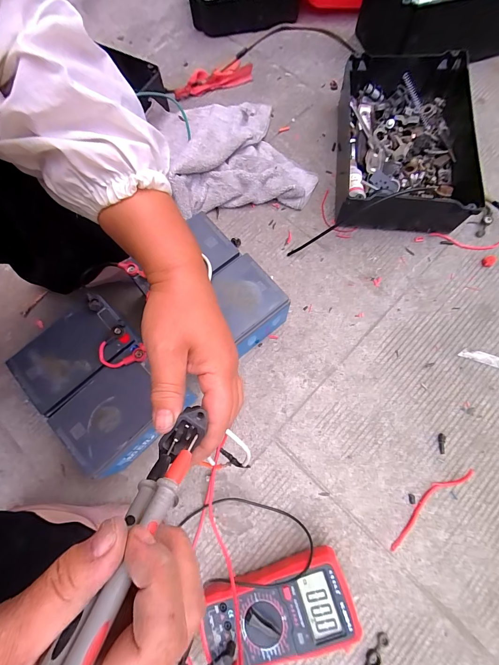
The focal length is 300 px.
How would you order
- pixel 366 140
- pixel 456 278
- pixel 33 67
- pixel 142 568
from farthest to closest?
pixel 366 140
pixel 456 278
pixel 33 67
pixel 142 568

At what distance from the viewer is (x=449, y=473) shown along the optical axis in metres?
0.439

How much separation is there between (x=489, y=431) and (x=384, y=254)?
0.327m

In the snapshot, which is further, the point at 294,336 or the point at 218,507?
the point at 294,336

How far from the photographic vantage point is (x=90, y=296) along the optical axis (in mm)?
422

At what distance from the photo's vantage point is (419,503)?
0.429m

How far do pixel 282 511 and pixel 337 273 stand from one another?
15.56 inches

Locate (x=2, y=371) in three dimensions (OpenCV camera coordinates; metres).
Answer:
(-0.416, 0.066, 0.506)

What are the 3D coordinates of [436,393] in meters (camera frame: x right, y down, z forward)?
(0.294, 0.096, 0.473)

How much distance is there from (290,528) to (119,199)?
1.491 feet

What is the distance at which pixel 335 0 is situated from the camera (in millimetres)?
752

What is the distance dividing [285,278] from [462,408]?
34.8 cm

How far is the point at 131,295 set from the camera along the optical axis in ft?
1.766

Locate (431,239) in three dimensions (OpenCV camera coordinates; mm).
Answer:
(333, -170, 551)

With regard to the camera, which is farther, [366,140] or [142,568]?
[366,140]

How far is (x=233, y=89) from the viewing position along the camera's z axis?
2.240 feet

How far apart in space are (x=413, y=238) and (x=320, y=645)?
2.013 ft

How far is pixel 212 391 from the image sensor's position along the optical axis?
0.690 feet

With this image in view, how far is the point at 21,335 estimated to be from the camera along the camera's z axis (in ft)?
1.715

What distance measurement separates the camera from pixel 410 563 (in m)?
0.410

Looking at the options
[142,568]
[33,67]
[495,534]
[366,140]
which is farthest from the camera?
[366,140]

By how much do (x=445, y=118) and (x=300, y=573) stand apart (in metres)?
0.818
